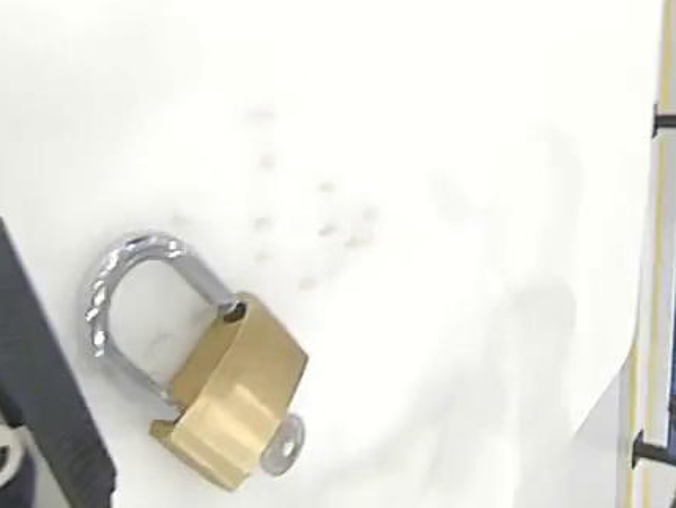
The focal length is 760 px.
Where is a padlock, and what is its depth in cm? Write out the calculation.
Position in the image: (237, 388)
Opposite edges: (155, 403), (258, 300)
Size in the image = sqrt((258 - 155)^2 + (403 - 300)^2) = 146 px
Physical size: about 3.8 cm
Distance from the camera = focal length * physical size / size in the image = 760 * 3.8 / 146 = 19.8 cm
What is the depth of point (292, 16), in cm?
21.4
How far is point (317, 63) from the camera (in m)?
0.227
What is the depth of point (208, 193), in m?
0.197
